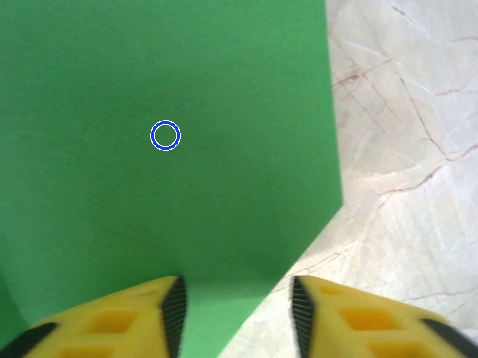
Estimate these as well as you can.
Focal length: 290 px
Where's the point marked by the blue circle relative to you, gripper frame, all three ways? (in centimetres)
1.9 cm left, 4.9 cm up and 0.7 cm forward

